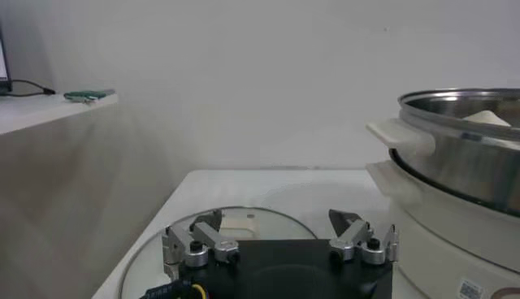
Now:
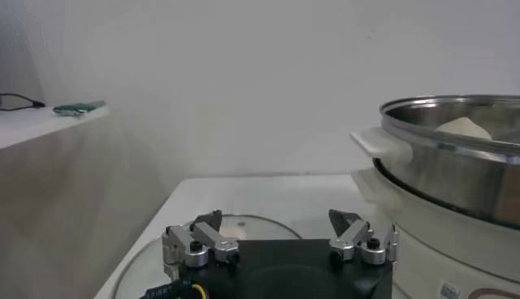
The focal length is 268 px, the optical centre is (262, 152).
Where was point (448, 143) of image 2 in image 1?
[473, 133]
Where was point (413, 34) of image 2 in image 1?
[431, 25]
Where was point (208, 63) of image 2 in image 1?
[219, 53]
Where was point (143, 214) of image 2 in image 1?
[150, 205]
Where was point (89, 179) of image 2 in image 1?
[98, 168]
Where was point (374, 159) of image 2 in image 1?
[391, 151]
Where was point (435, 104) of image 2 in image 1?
[456, 97]
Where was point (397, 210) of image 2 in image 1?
[415, 204]
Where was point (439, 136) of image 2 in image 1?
[464, 124]
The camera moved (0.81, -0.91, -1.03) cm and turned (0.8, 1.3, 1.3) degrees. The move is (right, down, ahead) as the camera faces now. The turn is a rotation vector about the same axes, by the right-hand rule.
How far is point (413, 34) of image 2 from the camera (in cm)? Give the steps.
In image 1: (431, 25)
Lens distortion: small
Corrected for the turn = (431, 25) rotated by (-0.8, -1.3, -1.3) degrees = (419, 28)
Disparity in x = 419 - 413 = 6 px, too small to triangulate
Depth by eye ≈ 56.8 cm
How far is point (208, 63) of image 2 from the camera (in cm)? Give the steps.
In image 1: (219, 53)
Lens distortion: small
Corrected for the turn = (219, 53) rotated by (-0.8, -1.3, -1.3) degrees = (211, 58)
Disparity in y = 58 - 63 = -5 px, too small to triangulate
Depth by eye ≈ 60.4 cm
